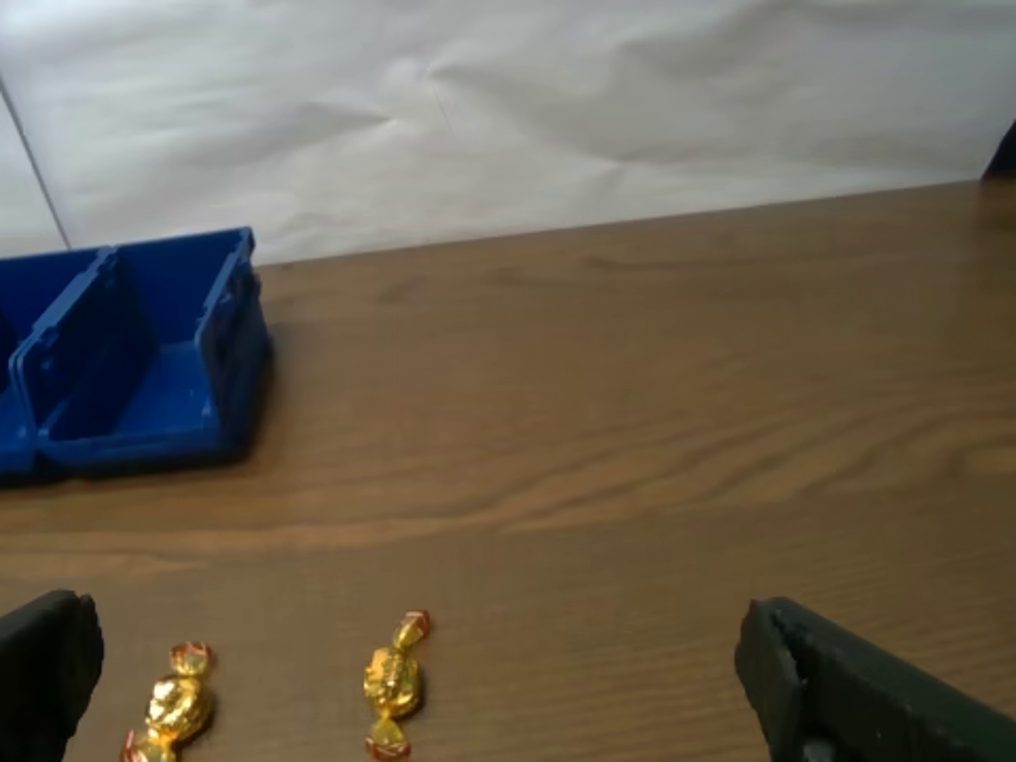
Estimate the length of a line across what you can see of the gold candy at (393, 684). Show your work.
True size ~ 2.1 cm
Edge pixels: (366, 681), (422, 688)
Size in pixels = sqrt((422 - 366)**2 + (688 - 681)**2) = 56 px
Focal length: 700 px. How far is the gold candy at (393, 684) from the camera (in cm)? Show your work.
Distance = focal length * true size / size in pixels = 700 * 2.1 / 56 = 26.2 cm
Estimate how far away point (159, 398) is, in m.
0.445
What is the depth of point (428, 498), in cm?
34.8
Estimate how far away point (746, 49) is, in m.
0.508
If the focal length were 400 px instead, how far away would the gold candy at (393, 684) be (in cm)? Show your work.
Distance = focal length * true size / size in pixels = 400 * 2.1 / 56 = 15.0 cm
